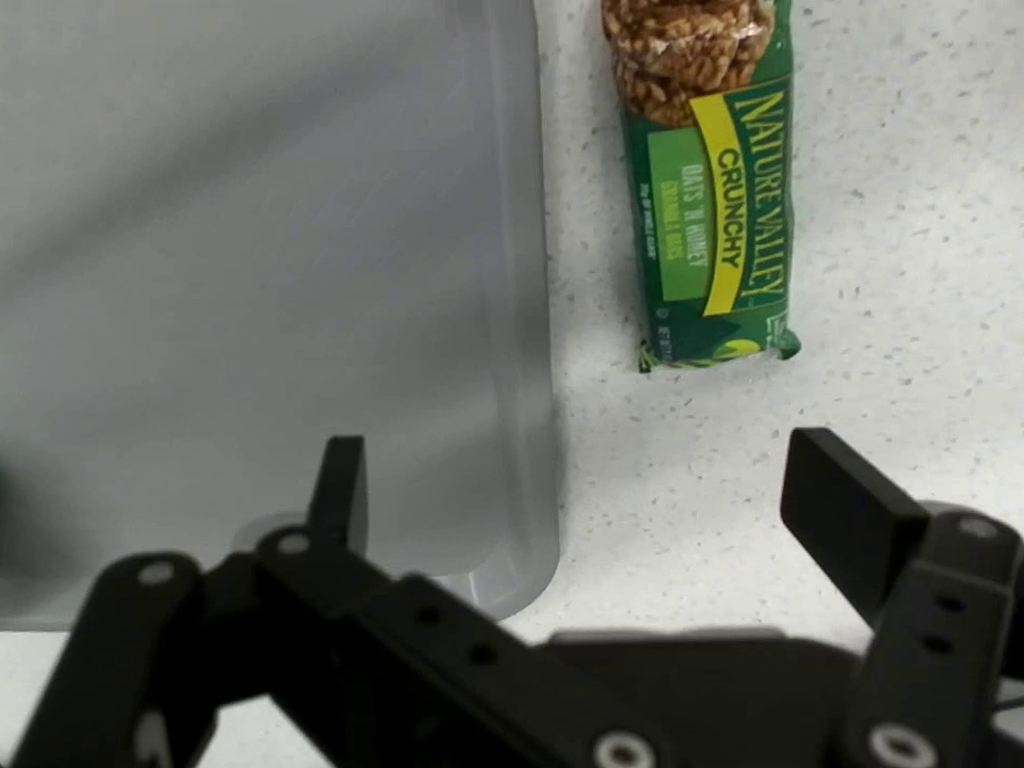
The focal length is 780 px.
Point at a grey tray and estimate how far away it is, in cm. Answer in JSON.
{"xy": [145, 227], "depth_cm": 25.6}
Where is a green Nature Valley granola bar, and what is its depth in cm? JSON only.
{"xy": [700, 49], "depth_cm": 18.9}
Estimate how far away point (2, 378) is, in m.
0.301
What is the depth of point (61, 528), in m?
0.354
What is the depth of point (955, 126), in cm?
21.5
